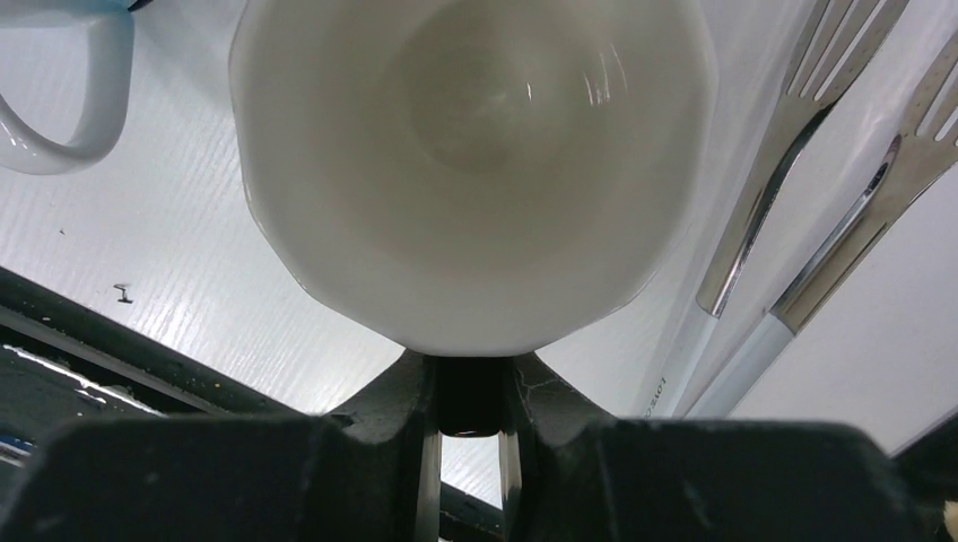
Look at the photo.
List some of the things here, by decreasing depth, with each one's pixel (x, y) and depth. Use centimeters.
- fork with white handle: [924, 148]; 20.4 cm
- fork with white handle: [838, 38]; 18.8 cm
- white mug: [109, 24]; 16.1 cm

